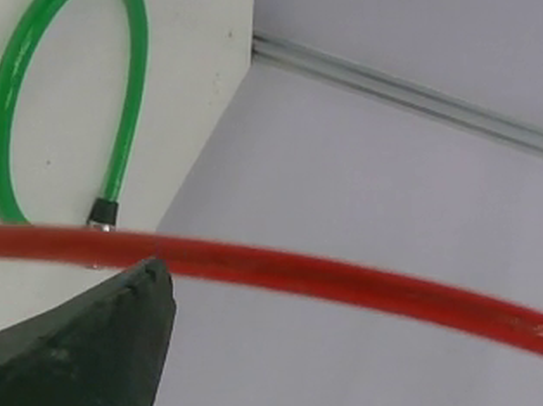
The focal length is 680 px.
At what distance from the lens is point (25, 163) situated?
465 mm

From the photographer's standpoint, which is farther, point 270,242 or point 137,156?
point 270,242

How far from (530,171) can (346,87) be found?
11.09 inches

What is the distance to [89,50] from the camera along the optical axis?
49.0 centimetres

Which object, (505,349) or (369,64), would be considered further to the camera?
(369,64)

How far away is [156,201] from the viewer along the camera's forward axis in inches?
29.13

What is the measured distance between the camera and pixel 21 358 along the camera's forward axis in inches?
3.74

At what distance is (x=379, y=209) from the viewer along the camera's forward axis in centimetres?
83.9

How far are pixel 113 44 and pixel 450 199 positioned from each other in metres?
0.494

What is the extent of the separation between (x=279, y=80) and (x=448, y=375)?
46.5 cm

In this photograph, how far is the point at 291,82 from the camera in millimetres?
949

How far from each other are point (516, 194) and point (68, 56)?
0.611 meters

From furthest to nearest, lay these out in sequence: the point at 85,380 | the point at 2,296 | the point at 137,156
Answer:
the point at 137,156
the point at 2,296
the point at 85,380

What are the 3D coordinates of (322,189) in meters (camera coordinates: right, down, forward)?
(0.066, -0.018, 0.852)

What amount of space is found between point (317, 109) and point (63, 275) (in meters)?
0.453

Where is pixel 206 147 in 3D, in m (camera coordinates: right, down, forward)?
(-0.079, -0.071, 0.878)

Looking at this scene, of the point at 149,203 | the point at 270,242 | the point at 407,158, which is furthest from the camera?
the point at 407,158

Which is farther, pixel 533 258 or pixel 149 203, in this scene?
pixel 533 258

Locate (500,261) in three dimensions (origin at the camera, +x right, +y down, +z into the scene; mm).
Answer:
(284, 73, 805)

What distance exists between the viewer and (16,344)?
101mm

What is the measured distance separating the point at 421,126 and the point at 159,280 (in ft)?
2.668

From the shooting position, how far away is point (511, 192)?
34.00 inches

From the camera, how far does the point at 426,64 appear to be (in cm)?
88.9
